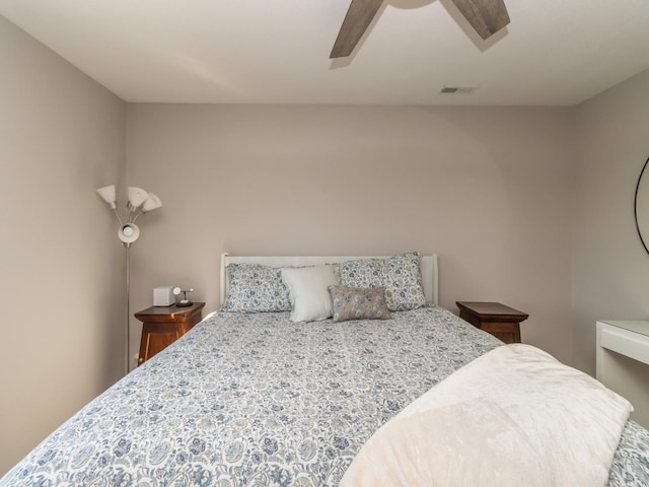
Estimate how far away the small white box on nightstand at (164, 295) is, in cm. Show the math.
Endpoints: (152, 296), (175, 296)
Physical size ≈ 18.6 cm
Size in the image = 175 − 152 = 23 px
Focal length ≈ 320 px
Distance from the camera = focal length × physical size / size in the image = 320 × 18.6 / 23 = 258.8 cm
